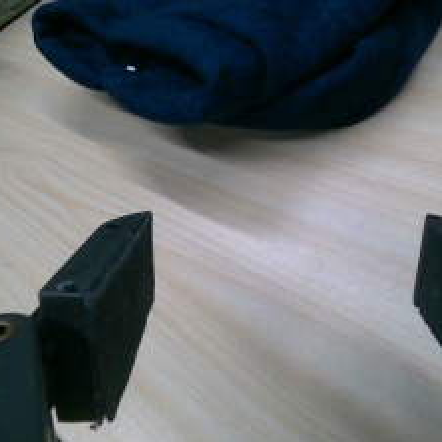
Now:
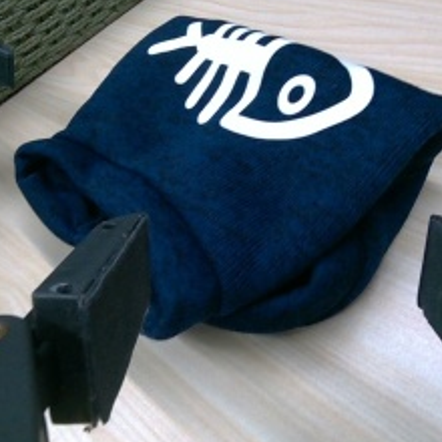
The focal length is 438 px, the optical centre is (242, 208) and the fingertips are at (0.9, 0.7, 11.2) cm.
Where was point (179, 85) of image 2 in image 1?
out of view
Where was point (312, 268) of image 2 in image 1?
[354, 44]
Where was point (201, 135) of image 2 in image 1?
out of view
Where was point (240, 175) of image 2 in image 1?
out of view
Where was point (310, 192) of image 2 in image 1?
out of view
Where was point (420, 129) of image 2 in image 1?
out of view
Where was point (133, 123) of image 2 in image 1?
out of view
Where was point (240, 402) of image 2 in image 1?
[289, 198]
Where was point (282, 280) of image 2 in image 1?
[325, 54]
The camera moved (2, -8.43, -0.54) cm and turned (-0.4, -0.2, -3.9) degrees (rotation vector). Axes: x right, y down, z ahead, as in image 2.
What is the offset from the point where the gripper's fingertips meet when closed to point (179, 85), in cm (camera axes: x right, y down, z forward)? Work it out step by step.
In image 1: out of view, so can't triangulate
Depth ≈ 26.2 cm
Right of the camera = (x - centre x) · depth / focal length = (179 - 242) · 26.2 / 438 = -3.8 cm
Down from the camera = (y - centre y) · depth / focal length = (85 - 208) · 26.2 / 438 = -7.4 cm
Offset = (right, down, depth) - fingertips = (-3.8, -7.4, 26.2) - (0.9, 0.7, 11.2) = (-4.7, -8.1, 15.0) cm
Between the fingers? no
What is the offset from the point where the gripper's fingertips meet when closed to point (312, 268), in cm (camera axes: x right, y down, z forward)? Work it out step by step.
In image 1: (354, 44)
Lens distortion: small
Without the rotation = (354, 44) rotated by (0.4, 0.2, 3.9) degrees = (367, 48)
Disparity in y = 48 - 268 = -220 px
Pixels from centre = 48 - 208 = -160 px
Depth = (focal length · move down - pixels from centre · move ahead) / disparity = (438 · (-8.43) - (-160) · (-0.54)) / (-220) = (-3692.34 - 86.4) / (-220) = -3778.74 / (-220) = 17.2 cm
Right of the camera = (x - centre x) · depth / focal length = (312 - 242) · 17.2 / 438 = 2.7 cm
Down from the camera = (y - centre y) · depth / focal length = (268 - 208) · 17.2 / 438 = 2.4 cm
Offset = (right, down, depth) - fingertips = (2.7, 2.4, 17.2) - (0.9, 0.7, 11.2) = (1.8, 1.7, 6.0) cm
Between the fingers? no
